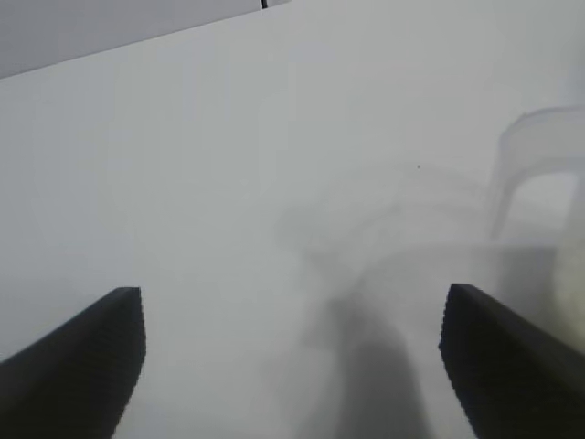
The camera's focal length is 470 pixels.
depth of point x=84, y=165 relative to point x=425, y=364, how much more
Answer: 10.3 cm
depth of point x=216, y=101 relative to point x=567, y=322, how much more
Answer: 12.0 cm
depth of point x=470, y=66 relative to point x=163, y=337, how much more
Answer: 7.2 cm
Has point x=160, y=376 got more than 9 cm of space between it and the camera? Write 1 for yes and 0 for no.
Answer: 1
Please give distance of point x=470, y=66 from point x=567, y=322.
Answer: 14.9 cm
